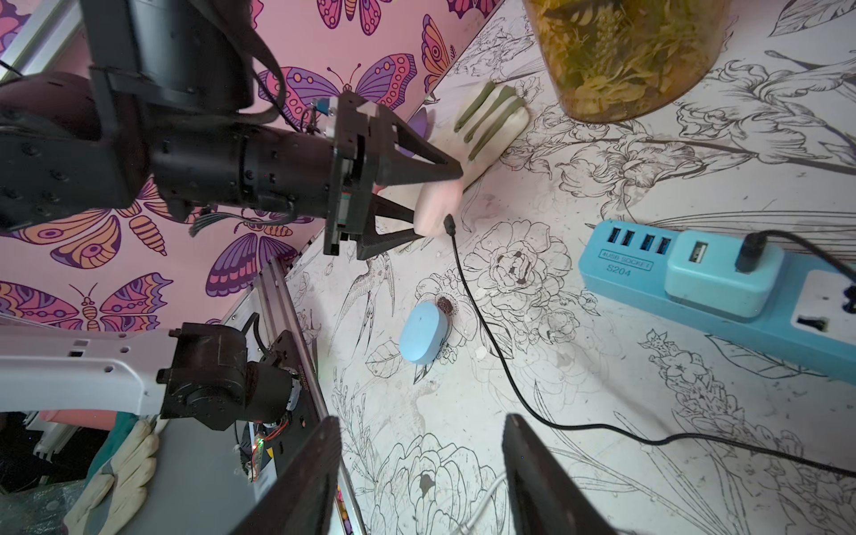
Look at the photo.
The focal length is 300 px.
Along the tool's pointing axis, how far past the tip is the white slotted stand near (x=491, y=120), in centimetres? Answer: approximately 37.4 centimetres
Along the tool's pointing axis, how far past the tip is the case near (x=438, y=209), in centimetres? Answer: approximately 17.5 centimetres
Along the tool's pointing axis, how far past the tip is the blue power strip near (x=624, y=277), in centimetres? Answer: approximately 12.5 centimetres
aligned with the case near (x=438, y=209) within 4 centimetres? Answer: yes
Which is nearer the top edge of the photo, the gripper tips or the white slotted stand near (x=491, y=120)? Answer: the white slotted stand near (x=491, y=120)
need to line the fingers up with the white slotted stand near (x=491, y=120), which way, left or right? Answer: right
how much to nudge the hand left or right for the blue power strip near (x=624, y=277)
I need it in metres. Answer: right 0.144 metres
